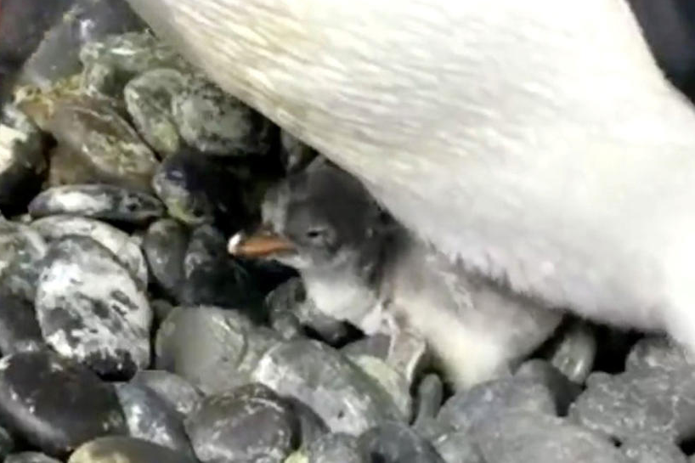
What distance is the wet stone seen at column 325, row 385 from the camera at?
34.5 inches.

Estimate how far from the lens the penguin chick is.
Estimated at 36.6 inches.

